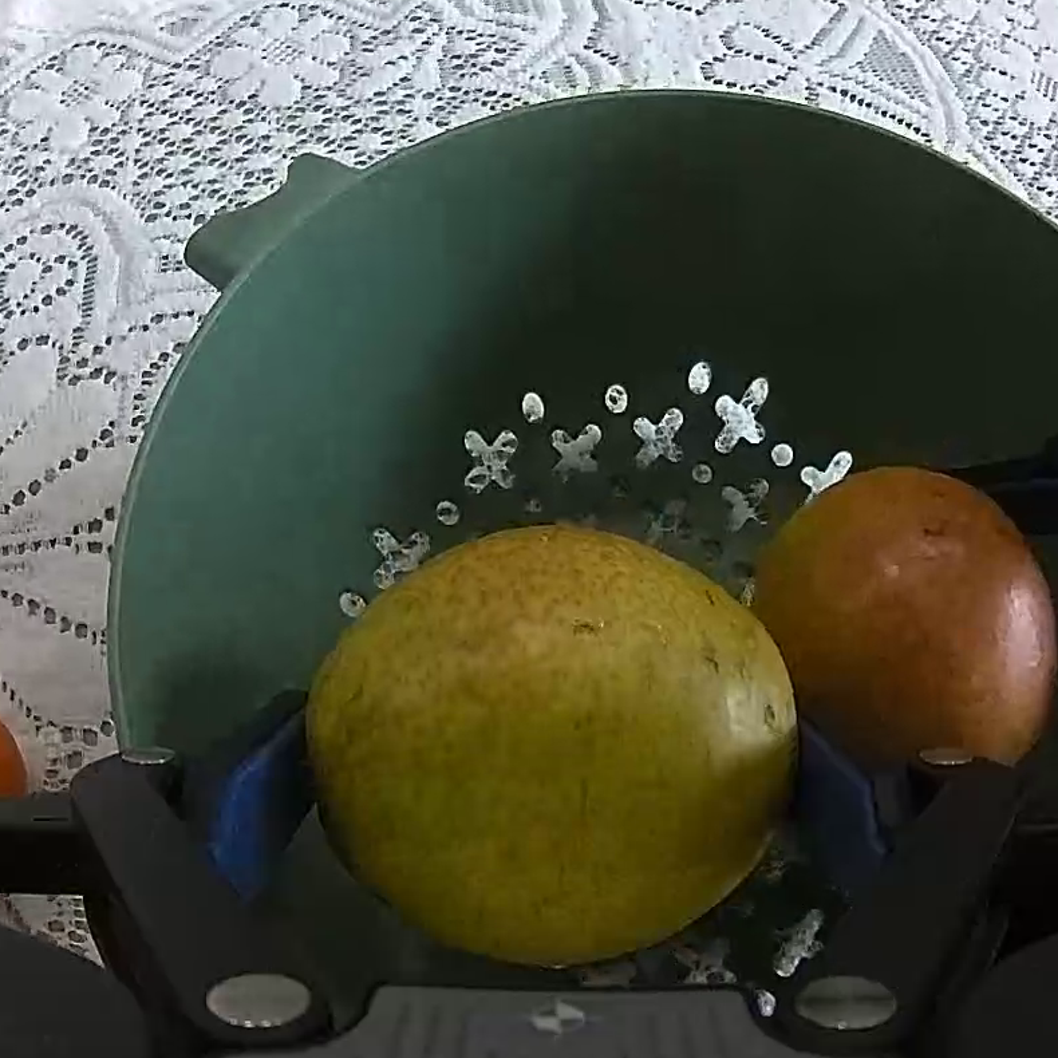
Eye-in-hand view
Question: Which way does the green strainer bowl near (x=551, y=276) need to move relative to the camera to reach the yellow-green pear, farther or closer?
Answer: Closer

Question: Is the yellow-green pear narrow enough to fit between gripper fingers opened all the way to 40 mm? Answer yes or no.
Answer: No

Question: In the image, does the yellow-green pear appear up or down from the green strainer bowl near (x=551, y=276)?
Answer: Down

